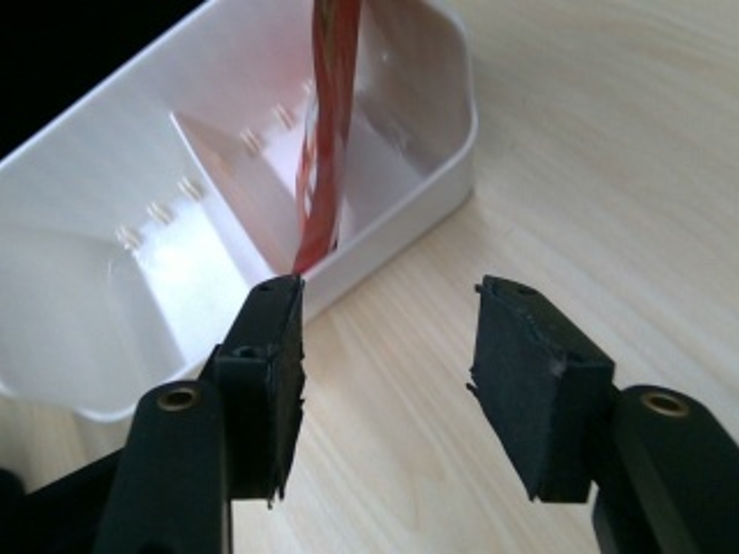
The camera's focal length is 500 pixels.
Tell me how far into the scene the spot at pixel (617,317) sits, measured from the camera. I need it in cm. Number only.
22.5

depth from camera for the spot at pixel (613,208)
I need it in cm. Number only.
24.5

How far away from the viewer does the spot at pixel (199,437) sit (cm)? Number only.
6.0

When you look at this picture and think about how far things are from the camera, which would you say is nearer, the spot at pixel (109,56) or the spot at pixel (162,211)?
spot at pixel (162,211)

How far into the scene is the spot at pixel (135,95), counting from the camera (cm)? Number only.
25.6

